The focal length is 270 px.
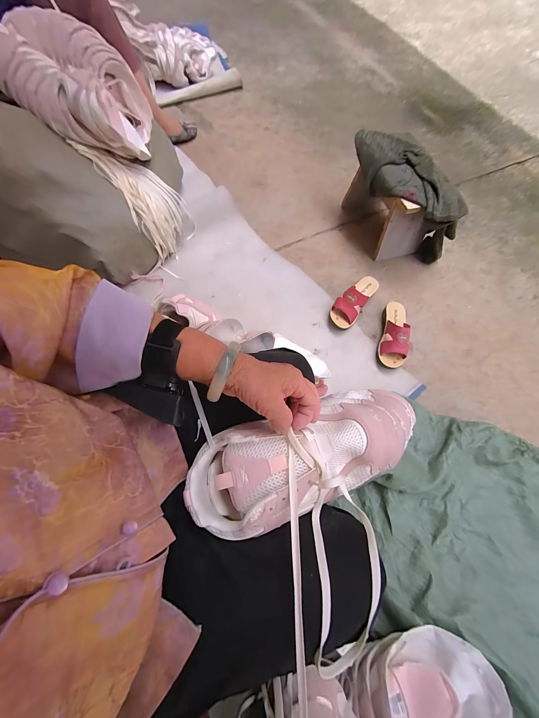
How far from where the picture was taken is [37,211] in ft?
2.26

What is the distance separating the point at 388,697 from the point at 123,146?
4.531 feet

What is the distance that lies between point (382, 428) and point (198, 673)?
0.30 metres

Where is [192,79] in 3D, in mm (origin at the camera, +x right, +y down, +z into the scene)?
(-372, -1354, 1314)

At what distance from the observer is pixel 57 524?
6.71 inches

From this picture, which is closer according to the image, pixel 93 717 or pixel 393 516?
pixel 93 717

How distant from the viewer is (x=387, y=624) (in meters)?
0.56

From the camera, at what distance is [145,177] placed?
2.741ft

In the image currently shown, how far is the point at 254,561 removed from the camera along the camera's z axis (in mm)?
290

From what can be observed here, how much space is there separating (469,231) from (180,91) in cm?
146.7

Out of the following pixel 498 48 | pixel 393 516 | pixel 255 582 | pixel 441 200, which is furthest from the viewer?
pixel 498 48

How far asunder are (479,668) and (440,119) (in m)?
1.97

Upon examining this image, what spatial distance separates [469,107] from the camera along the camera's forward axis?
137.4 cm

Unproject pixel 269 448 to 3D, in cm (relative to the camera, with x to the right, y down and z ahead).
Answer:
(0.0, 10.3, 30.9)

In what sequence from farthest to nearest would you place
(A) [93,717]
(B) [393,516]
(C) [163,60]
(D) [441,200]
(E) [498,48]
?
(E) [498,48] > (C) [163,60] > (D) [441,200] > (B) [393,516] > (A) [93,717]

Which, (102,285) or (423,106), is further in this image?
(423,106)

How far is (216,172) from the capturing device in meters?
1.18

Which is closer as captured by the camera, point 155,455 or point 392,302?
point 155,455

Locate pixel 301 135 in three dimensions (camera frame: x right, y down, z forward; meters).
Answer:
(0.146, -1.029, 1.248)

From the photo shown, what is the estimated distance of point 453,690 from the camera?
45.9cm

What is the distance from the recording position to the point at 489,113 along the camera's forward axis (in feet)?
4.47

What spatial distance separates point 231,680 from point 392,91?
215.1 centimetres

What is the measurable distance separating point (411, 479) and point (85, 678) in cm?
69.1
